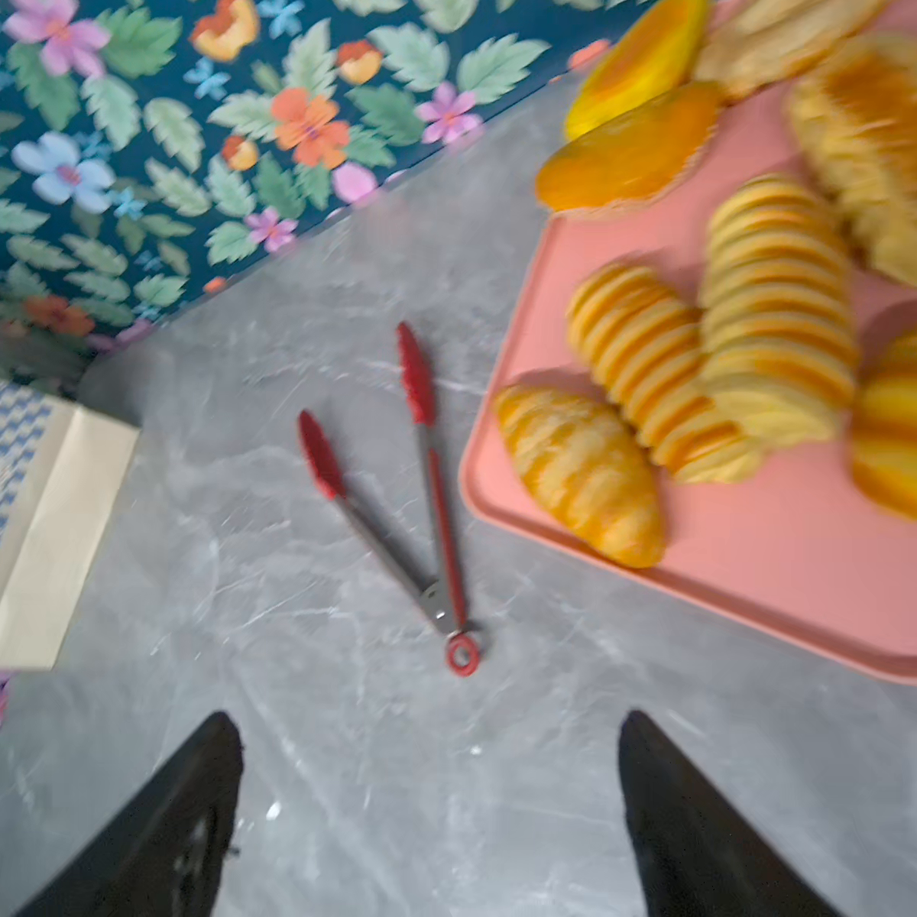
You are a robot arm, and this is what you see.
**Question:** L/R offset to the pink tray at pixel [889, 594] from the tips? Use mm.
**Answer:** Looks like 214 millimeters right.

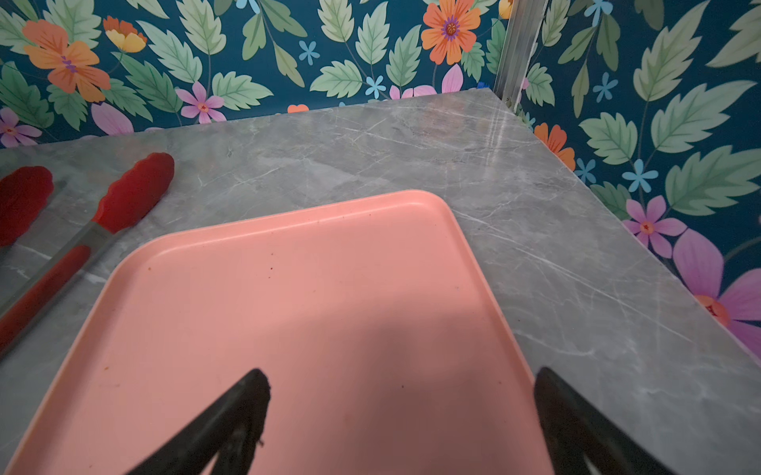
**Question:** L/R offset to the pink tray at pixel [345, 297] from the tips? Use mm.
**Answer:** Looks like 37 millimeters left.

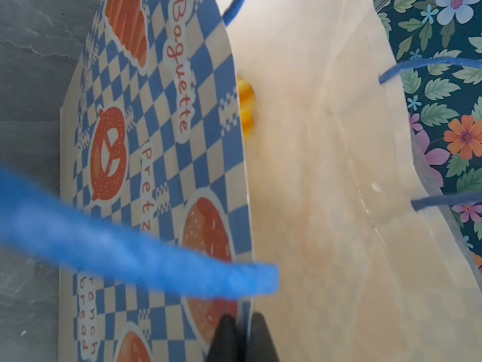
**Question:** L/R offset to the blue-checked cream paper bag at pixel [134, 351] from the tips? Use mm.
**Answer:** Looks like 47 millimeters left.

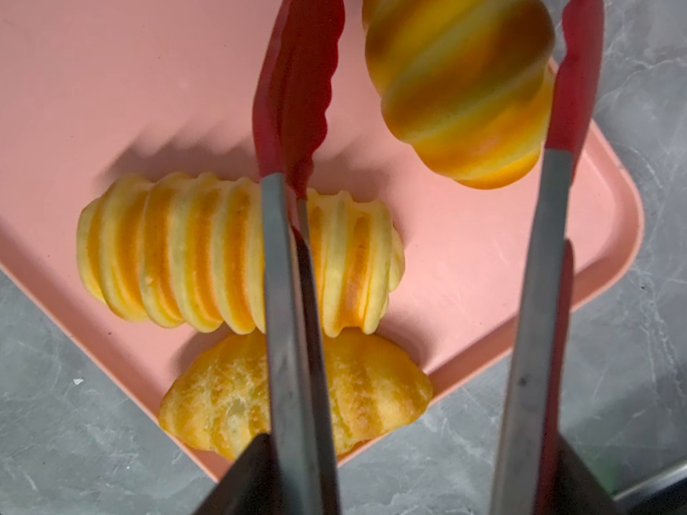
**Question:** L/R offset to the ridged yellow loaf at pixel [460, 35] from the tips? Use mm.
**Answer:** Looks like 19 millimeters right.

